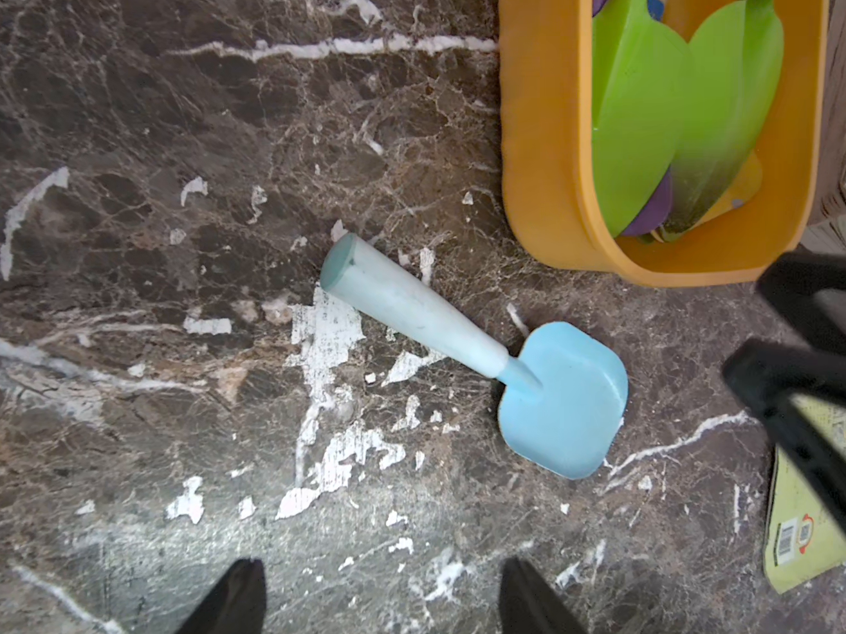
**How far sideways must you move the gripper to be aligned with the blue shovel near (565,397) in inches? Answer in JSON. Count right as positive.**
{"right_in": 4.0}

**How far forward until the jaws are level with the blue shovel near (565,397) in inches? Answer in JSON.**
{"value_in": 5.4}

